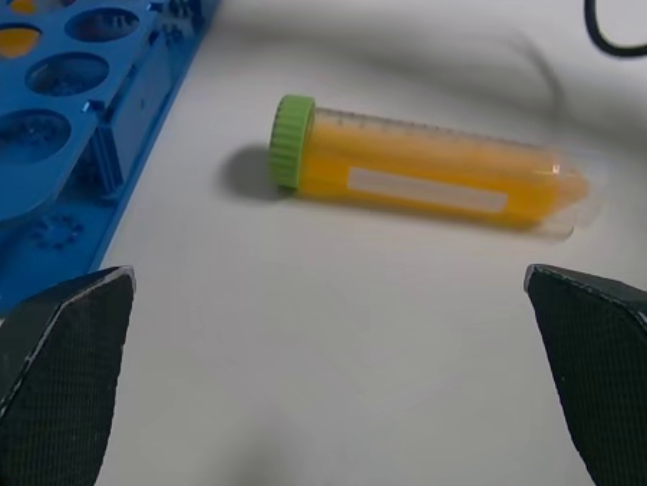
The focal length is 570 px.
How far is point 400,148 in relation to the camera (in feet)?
0.70

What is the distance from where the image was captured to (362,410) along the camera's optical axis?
0.17 metres

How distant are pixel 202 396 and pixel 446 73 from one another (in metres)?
0.21

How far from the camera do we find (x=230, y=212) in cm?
21.9

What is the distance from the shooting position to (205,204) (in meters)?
0.22

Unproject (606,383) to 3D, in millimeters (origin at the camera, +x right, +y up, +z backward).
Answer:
(39, -20, -83)

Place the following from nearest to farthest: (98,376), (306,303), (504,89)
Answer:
(98,376), (306,303), (504,89)

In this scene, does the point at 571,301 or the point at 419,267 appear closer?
the point at 571,301

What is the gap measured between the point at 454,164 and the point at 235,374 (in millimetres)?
108

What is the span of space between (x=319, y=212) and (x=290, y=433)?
90 millimetres

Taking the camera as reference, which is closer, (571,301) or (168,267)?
(571,301)

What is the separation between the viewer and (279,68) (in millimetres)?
291

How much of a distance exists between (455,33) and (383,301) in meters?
0.20

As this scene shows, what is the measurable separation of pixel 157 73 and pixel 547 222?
0.555 feet

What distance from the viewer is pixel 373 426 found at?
0.17 meters

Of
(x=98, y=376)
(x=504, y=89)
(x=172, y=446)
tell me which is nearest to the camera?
(x=98, y=376)

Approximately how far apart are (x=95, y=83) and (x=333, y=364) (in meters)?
0.13

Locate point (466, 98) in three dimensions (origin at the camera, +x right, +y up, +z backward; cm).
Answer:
(6.9, 7.1, -28.3)

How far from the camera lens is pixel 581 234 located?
224 mm

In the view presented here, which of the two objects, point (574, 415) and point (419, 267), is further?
point (419, 267)

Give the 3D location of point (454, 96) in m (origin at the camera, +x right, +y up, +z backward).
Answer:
(0.063, 0.072, -0.283)

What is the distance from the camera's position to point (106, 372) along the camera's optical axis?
0.279ft

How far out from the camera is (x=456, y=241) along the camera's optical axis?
0.22 meters
